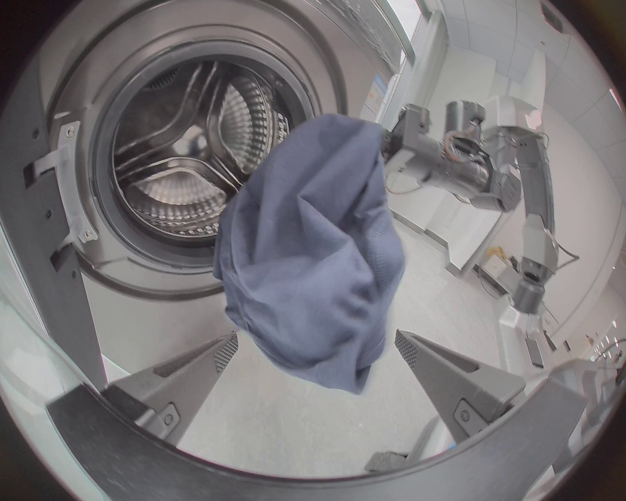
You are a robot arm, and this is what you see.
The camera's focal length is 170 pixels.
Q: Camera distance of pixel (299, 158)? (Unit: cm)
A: It's 13.8 cm away.
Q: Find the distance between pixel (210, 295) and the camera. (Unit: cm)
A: Estimated at 29.1 cm.
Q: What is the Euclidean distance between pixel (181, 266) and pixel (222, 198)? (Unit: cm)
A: 35.1 cm
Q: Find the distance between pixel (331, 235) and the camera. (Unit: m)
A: Somewhere near 0.115 m.
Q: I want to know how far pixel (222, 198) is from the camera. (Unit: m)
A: Somewhere near 0.495 m.
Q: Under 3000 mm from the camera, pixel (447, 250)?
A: yes
